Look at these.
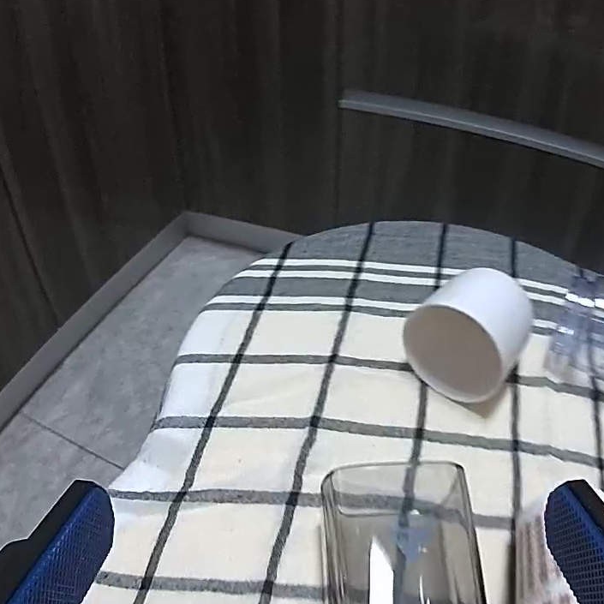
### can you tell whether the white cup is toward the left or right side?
right

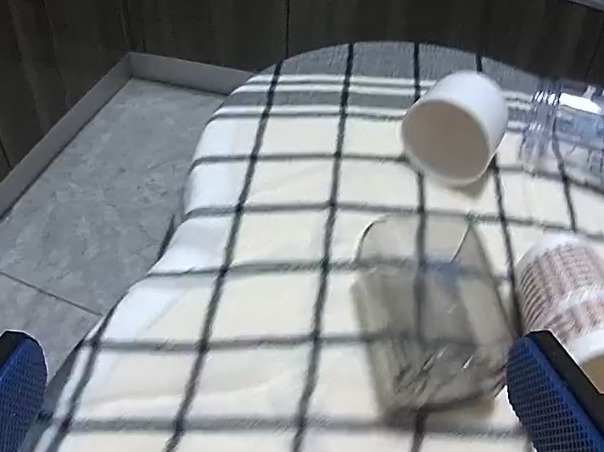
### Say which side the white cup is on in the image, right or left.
right

